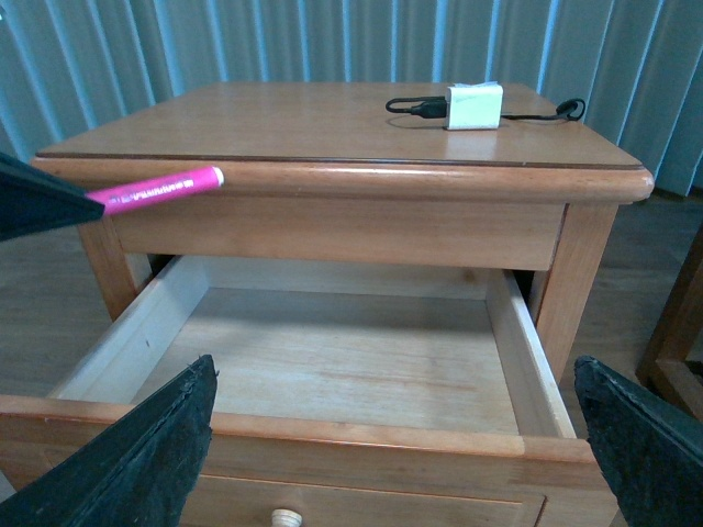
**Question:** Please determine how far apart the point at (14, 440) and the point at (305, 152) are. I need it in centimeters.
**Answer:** I get 27.0 cm.

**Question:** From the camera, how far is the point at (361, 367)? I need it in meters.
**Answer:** Roughly 0.420 m from the viewpoint.

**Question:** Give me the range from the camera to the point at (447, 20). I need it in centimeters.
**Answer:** The camera is 120.0 cm from the point at (447, 20).

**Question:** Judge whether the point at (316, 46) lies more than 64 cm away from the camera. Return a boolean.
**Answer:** true

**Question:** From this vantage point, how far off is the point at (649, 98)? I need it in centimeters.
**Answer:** 129.9 cm.

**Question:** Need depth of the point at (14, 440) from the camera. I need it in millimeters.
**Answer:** Roughly 265 mm from the viewpoint.

